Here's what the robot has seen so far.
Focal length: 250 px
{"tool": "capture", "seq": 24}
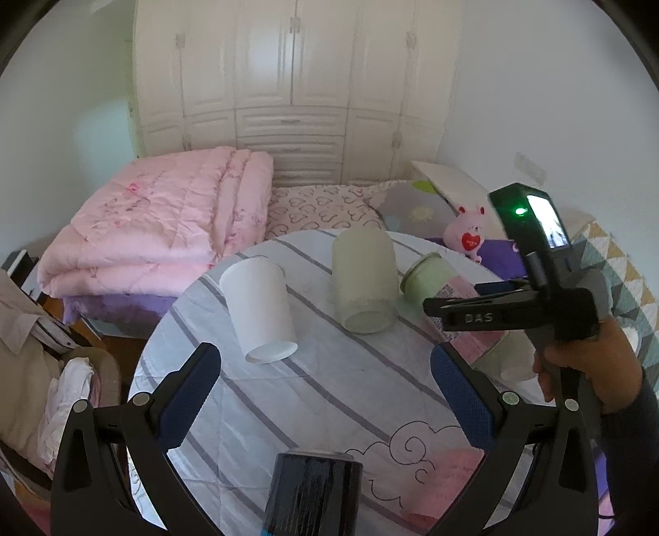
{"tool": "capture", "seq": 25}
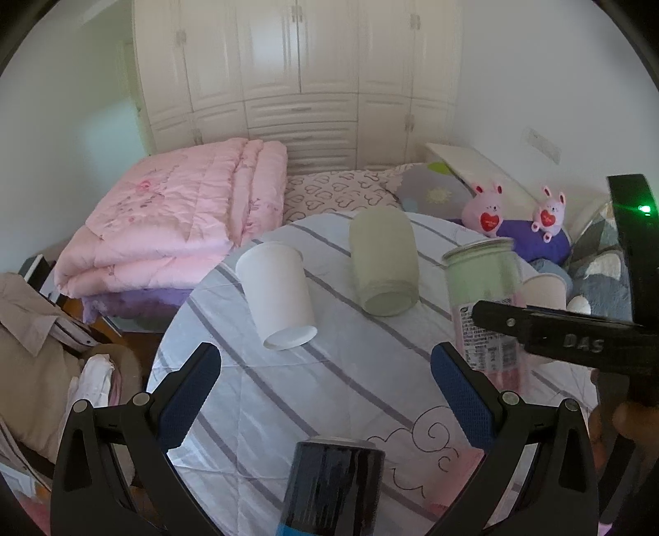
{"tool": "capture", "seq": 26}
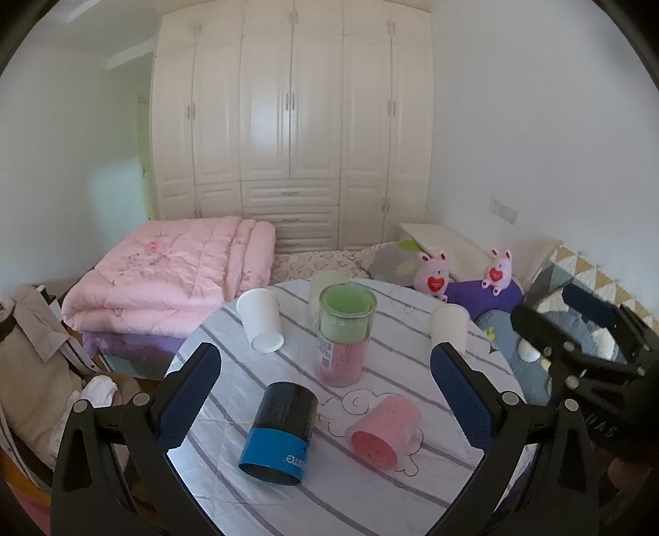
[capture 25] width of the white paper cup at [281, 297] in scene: 5.9 cm
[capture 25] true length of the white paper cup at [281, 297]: 10.5 cm
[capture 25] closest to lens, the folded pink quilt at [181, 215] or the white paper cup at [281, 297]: The white paper cup
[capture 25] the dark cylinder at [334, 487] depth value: 10.9 cm
